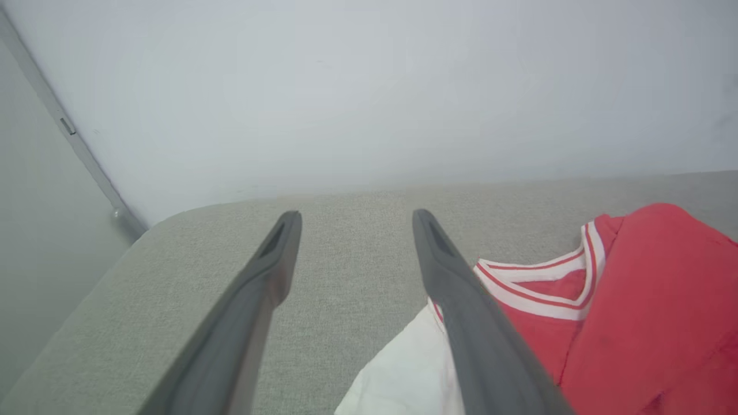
> How much distance separates the camera from point column 90, row 210?
Depth: 600 mm.
> Judge whether point column 444, row 377 lies more than 300 mm away from the camera. Answer yes or no.
No
> Does point column 365, row 354 or point column 290, row 61 sit farther from the camera?
Probably point column 290, row 61.
> i need the depth for point column 146, row 316
The camera is 285 mm from point column 146, row 316.
